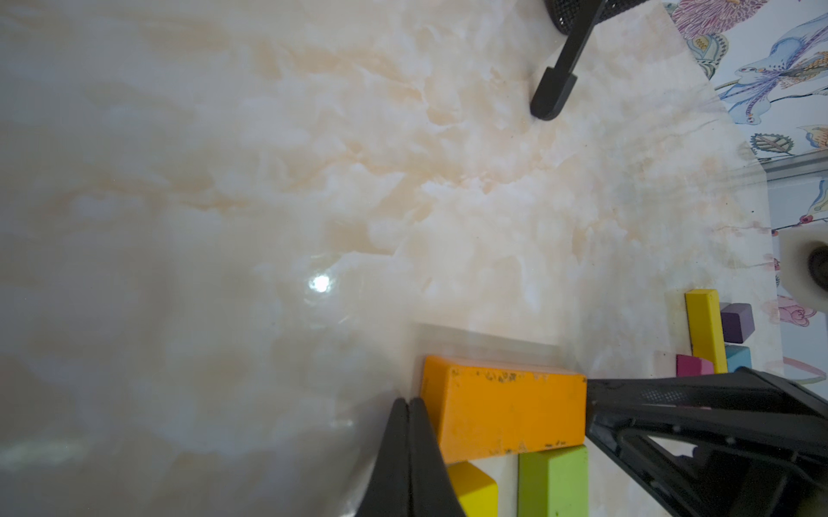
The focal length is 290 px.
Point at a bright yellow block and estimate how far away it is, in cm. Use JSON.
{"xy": [703, 298], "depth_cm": 24.9}
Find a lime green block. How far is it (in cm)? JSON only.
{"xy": [553, 474], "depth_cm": 11.7}
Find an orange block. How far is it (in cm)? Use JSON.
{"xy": [501, 408], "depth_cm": 10.4}
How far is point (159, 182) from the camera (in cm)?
6.9
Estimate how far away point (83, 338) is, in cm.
6.1
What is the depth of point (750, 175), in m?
0.459
